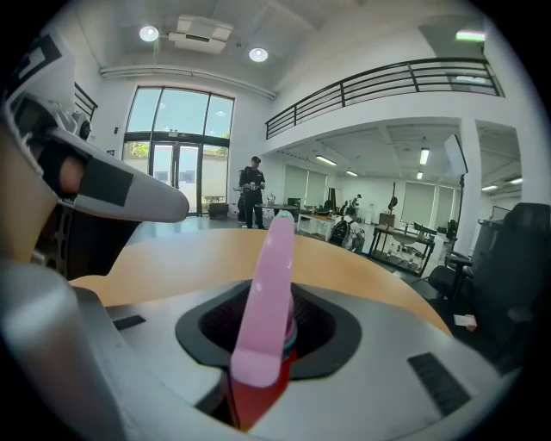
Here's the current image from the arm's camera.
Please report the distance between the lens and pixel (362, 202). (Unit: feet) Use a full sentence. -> By my estimate, pixel (362, 202) is 16.7 ft from the camera.
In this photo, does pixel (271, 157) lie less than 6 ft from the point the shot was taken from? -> Nope.
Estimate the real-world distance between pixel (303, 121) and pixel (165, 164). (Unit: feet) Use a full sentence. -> Pixel (165, 164) lies at a distance from pixel (303, 121) of about 11.9 ft.
